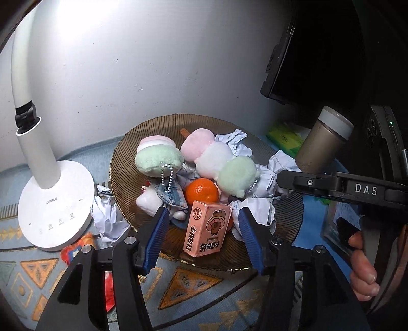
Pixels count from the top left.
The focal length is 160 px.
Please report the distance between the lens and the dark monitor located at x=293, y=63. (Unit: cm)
18.5 centimetres

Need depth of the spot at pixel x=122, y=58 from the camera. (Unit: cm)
16.9 centimetres

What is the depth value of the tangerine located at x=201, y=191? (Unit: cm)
17.7 centimetres

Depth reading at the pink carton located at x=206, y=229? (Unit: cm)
14.1 centimetres

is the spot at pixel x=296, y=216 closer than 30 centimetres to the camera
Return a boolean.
True

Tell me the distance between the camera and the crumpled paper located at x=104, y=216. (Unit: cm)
13.3 centimetres

